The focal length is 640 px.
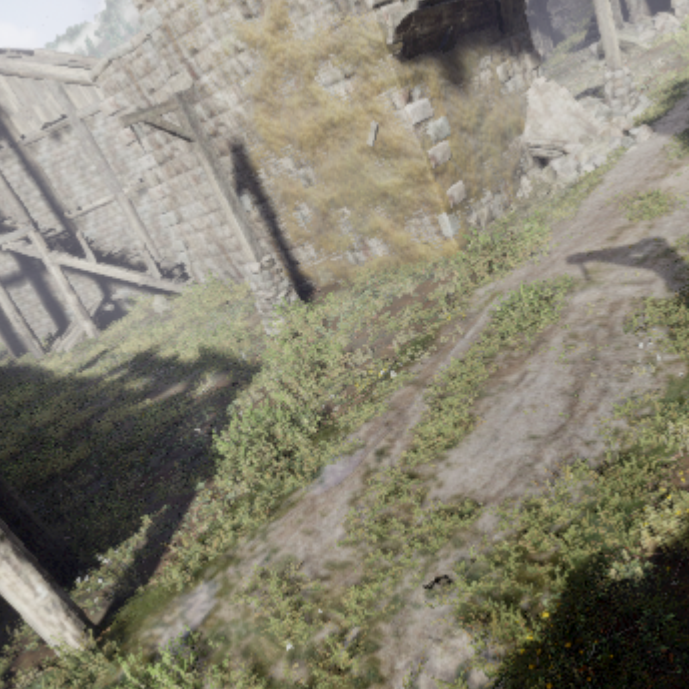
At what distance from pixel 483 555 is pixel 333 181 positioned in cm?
1072

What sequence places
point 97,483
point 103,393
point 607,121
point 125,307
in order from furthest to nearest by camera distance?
point 125,307 > point 103,393 > point 607,121 > point 97,483

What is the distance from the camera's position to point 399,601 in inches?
210

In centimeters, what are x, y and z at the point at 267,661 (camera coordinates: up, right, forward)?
(-277, -65, 551)

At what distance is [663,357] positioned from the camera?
6777 mm

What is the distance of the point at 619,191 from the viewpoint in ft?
39.3

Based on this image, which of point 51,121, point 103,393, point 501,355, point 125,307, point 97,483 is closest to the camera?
point 501,355

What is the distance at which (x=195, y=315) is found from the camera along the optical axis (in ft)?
68.2

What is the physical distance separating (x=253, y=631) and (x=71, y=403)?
42.0 ft

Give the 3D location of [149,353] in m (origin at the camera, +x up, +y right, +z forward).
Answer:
(-0.36, -5.51, 19.71)

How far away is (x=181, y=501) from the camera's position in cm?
994

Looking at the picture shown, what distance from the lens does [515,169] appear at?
15.1 m

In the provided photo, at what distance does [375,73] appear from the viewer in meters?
12.5

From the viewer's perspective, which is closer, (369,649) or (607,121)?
(369,649)

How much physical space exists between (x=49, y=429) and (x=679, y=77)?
61.2 feet

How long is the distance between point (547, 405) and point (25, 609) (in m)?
5.88

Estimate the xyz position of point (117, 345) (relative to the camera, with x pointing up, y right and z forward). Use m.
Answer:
(-0.15, -7.25, 22.42)

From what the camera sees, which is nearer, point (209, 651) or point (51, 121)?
point (209, 651)

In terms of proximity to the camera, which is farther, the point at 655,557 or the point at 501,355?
the point at 501,355

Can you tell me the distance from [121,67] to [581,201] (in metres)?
13.2

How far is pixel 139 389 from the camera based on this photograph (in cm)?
1604

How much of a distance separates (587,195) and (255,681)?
1088 centimetres

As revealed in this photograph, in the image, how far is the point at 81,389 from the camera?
766 inches
